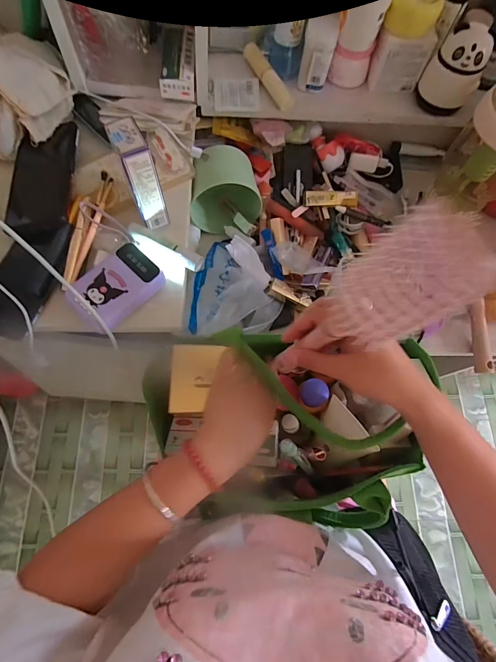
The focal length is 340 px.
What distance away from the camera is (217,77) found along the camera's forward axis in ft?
1.666

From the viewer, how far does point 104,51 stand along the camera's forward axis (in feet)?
1.387

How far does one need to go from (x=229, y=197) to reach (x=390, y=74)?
29.4 cm

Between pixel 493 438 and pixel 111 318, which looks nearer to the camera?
pixel 111 318

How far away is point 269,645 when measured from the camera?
192 millimetres

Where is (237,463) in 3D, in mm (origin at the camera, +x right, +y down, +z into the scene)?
(-11, 130, 328)

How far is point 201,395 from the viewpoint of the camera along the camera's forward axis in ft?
1.263

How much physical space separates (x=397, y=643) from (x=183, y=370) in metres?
0.287

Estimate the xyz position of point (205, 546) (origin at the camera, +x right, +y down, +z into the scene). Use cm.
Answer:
(-3.6, 18.6, 28.9)

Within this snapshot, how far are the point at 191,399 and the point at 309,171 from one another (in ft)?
1.325

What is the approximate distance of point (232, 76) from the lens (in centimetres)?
51.0

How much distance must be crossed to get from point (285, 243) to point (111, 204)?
0.795 ft

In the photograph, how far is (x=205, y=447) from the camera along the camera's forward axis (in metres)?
0.327

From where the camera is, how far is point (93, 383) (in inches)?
41.67

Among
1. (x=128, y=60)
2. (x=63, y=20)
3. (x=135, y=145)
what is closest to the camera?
(x=135, y=145)

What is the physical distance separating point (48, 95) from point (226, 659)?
0.577 meters

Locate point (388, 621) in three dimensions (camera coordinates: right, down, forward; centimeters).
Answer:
(8.5, 17.6, 20.3)

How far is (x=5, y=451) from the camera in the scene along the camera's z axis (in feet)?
3.248

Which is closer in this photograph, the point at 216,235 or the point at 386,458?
the point at 386,458

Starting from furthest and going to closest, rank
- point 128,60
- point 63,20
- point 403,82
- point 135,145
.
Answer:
point 403,82 > point 128,60 > point 63,20 > point 135,145

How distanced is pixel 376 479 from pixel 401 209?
0.435 m

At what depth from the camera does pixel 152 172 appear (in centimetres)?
34.5

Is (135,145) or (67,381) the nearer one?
(135,145)
